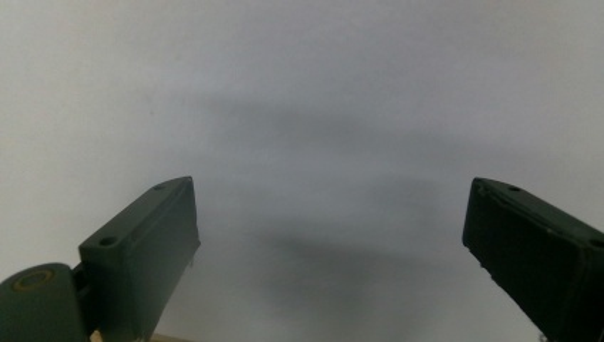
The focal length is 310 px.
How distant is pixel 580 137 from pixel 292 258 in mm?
135

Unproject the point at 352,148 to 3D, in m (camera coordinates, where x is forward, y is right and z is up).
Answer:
(0.130, 0.021, 0.009)

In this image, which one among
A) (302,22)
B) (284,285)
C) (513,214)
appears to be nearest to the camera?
(513,214)

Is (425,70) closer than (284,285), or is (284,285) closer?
(425,70)

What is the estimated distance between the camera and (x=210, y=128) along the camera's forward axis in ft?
0.415

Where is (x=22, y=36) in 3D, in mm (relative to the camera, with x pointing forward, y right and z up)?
(116, -105, 51)

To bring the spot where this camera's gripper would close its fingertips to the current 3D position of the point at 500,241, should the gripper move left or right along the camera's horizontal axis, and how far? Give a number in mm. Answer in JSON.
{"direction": "right", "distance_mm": 43}

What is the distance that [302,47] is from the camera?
4.72 inches

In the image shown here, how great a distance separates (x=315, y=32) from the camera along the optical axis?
0.119 m

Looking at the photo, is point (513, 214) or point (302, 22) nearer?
point (513, 214)

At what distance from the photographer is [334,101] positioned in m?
0.125

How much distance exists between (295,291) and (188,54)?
0.370 ft

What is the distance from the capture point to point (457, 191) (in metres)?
0.136

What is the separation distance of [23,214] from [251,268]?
10.2 centimetres

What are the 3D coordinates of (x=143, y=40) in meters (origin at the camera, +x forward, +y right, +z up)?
(0.118, -0.061, 0.050)

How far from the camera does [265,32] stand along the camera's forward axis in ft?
0.387

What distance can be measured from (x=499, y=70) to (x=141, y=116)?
5.70 inches

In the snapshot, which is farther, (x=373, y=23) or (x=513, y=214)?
(x=373, y=23)

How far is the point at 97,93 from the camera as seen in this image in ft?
0.400

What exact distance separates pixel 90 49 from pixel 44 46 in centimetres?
1.7

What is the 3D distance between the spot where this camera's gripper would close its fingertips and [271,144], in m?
0.032

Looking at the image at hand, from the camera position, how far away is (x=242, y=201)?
13.5 centimetres

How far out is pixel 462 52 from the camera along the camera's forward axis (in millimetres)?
121

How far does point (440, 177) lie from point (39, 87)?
16.8cm

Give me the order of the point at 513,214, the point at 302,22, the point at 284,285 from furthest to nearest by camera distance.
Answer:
1. the point at 284,285
2. the point at 302,22
3. the point at 513,214

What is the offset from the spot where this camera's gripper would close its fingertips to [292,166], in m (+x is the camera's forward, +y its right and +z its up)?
(0.019, -0.013, 0.009)

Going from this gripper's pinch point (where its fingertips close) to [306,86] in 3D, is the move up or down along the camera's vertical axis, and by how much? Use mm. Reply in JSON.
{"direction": "up", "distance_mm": 40}
